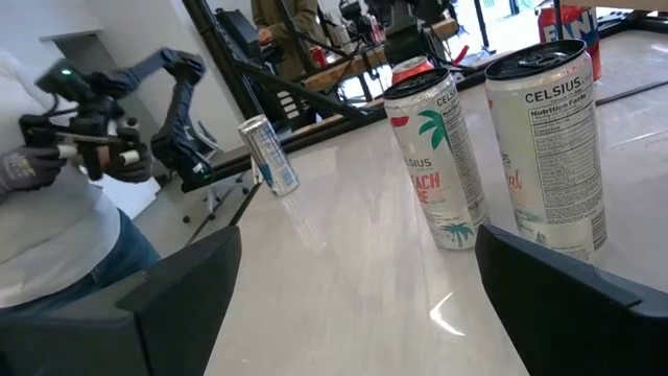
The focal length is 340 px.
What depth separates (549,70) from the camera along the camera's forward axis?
194 millimetres

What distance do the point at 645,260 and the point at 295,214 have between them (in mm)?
416

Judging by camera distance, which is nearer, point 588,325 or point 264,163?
point 588,325

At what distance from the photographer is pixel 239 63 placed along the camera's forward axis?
741 mm

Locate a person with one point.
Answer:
(62, 209)

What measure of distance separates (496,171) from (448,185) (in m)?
0.17

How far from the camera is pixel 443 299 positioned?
0.29 metres

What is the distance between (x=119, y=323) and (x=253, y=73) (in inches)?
29.60

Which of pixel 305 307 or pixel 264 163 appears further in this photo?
pixel 264 163

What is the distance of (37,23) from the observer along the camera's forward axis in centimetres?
290.8

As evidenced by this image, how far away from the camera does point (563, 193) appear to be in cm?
23.1

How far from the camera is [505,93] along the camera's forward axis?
0.21 m

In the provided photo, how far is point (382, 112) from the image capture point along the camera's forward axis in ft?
2.48

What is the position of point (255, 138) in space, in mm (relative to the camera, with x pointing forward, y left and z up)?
(573, 132, 84)

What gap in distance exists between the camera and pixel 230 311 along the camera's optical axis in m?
0.40

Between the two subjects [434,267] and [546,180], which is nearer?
[546,180]

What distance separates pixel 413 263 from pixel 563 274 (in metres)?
0.28

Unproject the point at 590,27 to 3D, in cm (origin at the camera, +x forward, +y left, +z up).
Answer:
(45.3, -34.7, 21.7)
